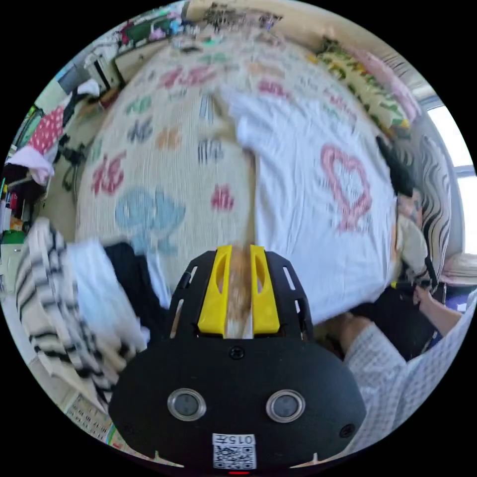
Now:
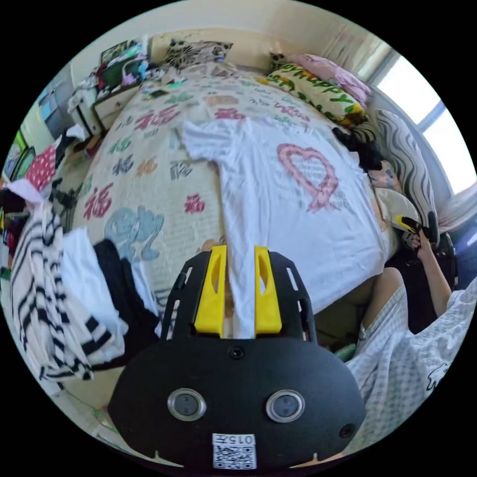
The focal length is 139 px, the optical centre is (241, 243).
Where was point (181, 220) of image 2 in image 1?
[206, 215]
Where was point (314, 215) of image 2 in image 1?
[339, 236]
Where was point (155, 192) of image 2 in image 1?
[177, 174]
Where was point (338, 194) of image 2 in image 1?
[367, 218]
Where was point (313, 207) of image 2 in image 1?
[341, 227]
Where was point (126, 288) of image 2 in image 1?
[141, 292]
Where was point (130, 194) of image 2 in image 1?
[146, 170]
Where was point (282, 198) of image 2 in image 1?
[315, 212]
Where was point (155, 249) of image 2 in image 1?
[173, 243]
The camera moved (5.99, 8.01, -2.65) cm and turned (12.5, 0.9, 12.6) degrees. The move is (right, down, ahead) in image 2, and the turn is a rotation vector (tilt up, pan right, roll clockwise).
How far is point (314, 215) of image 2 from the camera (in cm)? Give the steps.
Match in image 1: (339, 236)
Lens distortion: too large to triangulate
Depth by eye ≈ 39.3 cm
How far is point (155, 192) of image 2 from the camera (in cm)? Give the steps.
Match in image 1: (177, 174)
Lens distortion: too large to triangulate
Depth by eye ≈ 32.2 cm
